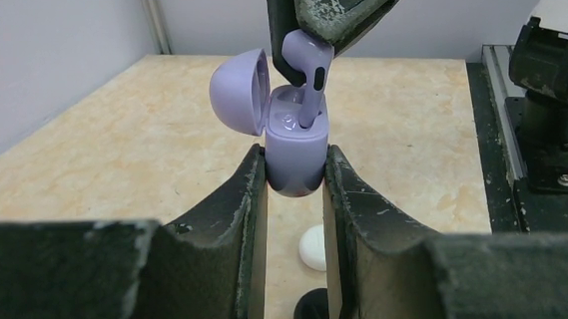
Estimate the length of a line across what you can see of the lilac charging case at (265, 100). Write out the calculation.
Actual size ≈ 4.7 cm
Opposite edges: (233, 58), (322, 174)
Size in the image = √((322 - 233)² + (174 - 58)²) = 146 px
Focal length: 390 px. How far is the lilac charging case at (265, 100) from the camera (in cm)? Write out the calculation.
Depth = focal length × actual size / size in the image = 390 × 4.7 / 146 = 12.6 cm
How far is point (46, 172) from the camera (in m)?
0.55
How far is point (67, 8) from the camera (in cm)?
72.2
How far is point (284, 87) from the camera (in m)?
0.14
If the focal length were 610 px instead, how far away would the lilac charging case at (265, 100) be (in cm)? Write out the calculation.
Depth = focal length × actual size / size in the image = 610 × 4.7 / 146 = 19.6 cm
